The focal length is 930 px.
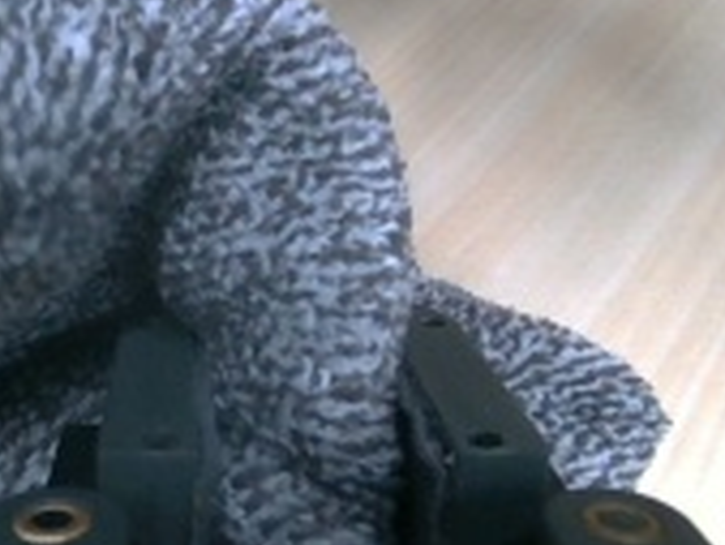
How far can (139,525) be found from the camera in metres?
0.071

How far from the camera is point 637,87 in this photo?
0.192 m

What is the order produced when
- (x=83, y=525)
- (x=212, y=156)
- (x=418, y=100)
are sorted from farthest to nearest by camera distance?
(x=418, y=100) → (x=212, y=156) → (x=83, y=525)

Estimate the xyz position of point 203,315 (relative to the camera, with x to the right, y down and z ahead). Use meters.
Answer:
(-0.015, 0.004, 0.088)

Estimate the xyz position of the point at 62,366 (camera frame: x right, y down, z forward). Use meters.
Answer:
(-0.031, 0.010, 0.093)

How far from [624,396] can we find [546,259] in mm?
62

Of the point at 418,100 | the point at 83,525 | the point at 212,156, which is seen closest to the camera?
the point at 83,525

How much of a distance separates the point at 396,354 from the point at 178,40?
0.114ft

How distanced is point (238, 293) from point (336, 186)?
0.013 metres

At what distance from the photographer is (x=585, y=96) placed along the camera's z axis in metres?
0.186

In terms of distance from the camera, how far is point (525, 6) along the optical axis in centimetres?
19.0

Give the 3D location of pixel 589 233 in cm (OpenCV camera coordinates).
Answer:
(3.8, -0.6, 17.3)

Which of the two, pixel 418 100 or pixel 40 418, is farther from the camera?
pixel 418 100

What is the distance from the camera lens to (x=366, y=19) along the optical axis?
0.570 ft

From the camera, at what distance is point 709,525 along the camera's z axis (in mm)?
158

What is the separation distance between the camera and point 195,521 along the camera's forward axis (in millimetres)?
73

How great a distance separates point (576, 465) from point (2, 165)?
0.066 meters

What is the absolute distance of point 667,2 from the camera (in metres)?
0.204

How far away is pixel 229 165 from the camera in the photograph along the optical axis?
0.284 ft

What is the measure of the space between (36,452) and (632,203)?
12.4 centimetres

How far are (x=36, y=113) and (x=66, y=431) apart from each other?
0.099ft

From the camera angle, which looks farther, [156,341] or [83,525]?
[156,341]

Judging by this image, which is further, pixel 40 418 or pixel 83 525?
pixel 40 418
